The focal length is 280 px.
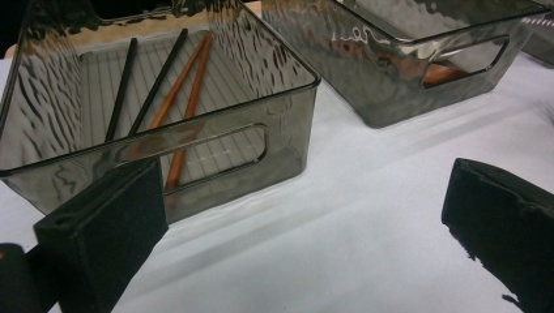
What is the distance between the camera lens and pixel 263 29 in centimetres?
20.2

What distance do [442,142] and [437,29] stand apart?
164 millimetres

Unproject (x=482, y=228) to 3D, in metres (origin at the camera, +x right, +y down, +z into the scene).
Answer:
(0.053, 0.018, 0.072)

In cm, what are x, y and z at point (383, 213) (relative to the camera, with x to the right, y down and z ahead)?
(7.0, 3.7, 18.7)

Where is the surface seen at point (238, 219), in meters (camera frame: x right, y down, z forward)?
(-0.025, 0.040, 0.183)

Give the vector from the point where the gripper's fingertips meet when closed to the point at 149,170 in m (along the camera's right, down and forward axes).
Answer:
(-0.046, -0.004, -0.033)

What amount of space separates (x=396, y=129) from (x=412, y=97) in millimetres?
29

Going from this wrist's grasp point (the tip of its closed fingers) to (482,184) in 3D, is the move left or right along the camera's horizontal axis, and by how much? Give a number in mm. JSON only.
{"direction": "right", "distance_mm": 42}

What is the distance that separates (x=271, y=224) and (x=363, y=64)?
142 mm

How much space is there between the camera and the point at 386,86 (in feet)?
0.690

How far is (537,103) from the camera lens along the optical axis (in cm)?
26.6

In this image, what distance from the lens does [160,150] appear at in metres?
0.136

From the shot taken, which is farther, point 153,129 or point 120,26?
point 120,26

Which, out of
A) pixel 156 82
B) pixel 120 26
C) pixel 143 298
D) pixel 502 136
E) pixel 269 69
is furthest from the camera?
pixel 120 26

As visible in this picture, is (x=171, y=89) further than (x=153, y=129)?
Yes

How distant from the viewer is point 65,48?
10.79 inches

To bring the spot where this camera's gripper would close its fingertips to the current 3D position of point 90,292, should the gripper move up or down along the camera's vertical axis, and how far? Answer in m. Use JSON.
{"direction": "down", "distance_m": 0.021}

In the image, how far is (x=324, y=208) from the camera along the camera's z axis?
190mm

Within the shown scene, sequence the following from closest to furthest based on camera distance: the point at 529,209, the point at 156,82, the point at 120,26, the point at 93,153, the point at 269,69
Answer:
1. the point at 529,209
2. the point at 93,153
3. the point at 269,69
4. the point at 156,82
5. the point at 120,26

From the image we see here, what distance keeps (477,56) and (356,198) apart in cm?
20.8

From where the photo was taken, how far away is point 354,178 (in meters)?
0.206

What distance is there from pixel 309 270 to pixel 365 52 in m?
0.162

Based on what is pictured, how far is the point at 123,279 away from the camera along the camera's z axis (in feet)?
0.224

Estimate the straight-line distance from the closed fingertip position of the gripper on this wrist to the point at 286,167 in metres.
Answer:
0.079

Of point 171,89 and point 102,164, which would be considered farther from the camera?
point 171,89

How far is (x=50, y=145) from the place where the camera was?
0.169 metres

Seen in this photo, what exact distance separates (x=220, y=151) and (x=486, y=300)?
0.190 metres
